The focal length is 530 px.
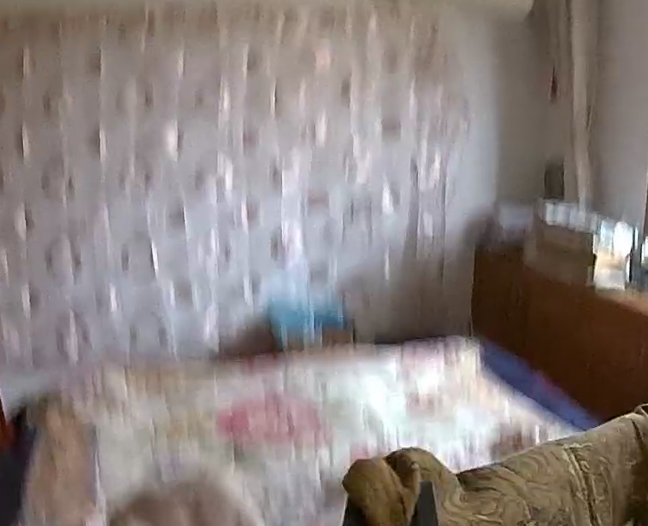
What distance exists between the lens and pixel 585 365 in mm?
1819

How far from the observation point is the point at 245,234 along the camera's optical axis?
7.170 ft

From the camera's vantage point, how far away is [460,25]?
7.570 ft

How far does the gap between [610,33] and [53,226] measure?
98.51 inches

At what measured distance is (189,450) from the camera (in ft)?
3.732

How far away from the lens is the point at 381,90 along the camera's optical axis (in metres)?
2.254

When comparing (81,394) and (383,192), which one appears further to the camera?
(383,192)

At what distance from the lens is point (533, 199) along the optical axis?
101.74 inches

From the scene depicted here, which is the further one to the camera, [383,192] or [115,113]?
[383,192]

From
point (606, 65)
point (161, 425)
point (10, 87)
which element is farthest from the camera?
point (606, 65)

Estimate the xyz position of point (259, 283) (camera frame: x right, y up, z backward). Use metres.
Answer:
(-0.272, -0.084, -2.232)

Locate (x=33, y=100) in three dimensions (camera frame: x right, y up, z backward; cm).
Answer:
(-114.7, 69.3, -180.9)

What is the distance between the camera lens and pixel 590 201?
2.242 metres

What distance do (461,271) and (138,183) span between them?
5.026ft

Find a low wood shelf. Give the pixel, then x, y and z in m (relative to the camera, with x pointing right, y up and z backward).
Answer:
[628, 336], at (1.059, -0.220, -1.623)

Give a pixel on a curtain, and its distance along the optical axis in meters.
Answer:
(235,173), 2.130 meters

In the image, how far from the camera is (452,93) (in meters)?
2.357

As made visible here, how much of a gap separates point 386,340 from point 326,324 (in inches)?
14.87

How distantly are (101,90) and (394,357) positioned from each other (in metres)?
1.524
